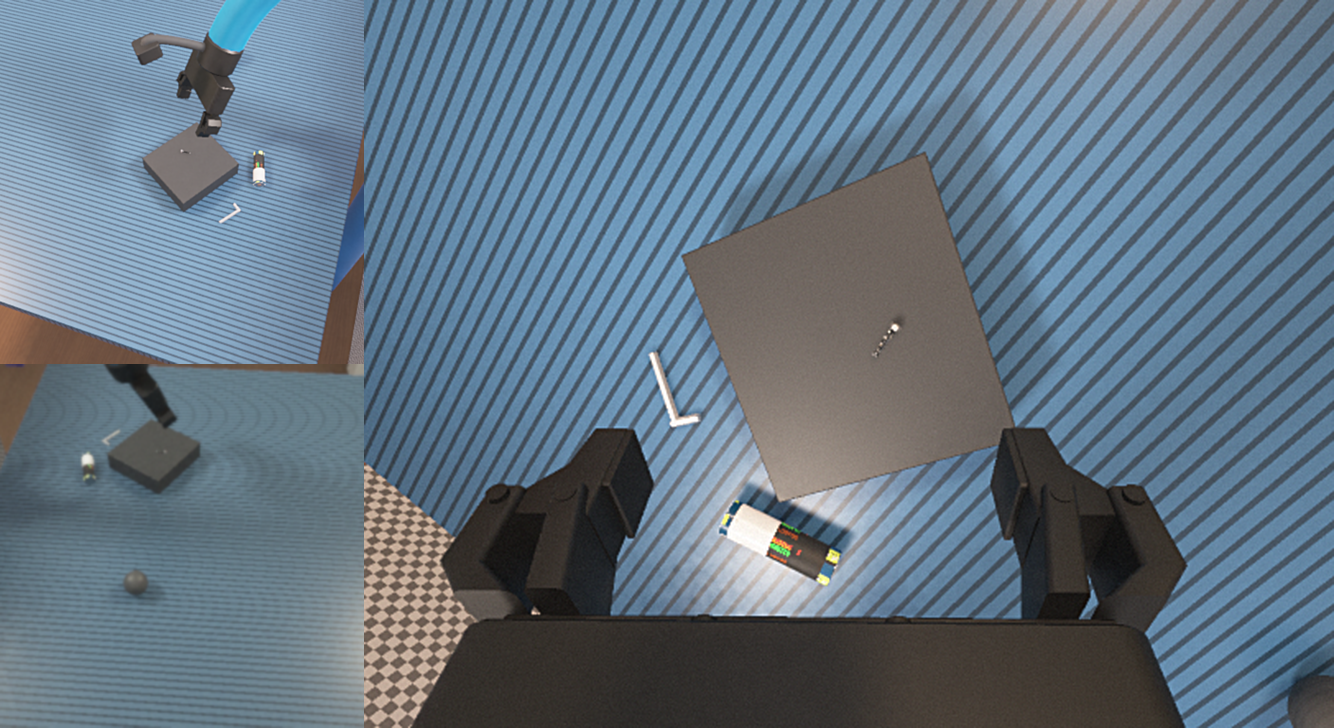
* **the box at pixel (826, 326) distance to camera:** 9.9 inches
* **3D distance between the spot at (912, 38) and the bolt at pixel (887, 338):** 5.6 inches
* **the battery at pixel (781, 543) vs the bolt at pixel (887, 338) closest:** the bolt
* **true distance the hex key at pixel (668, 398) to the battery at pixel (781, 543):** 4.2 inches
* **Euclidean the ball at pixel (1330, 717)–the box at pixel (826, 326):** 11.7 inches
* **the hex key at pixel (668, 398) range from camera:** 12.4 inches
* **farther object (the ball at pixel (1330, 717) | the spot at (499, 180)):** the spot at (499, 180)
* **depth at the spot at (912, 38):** 10.0 inches
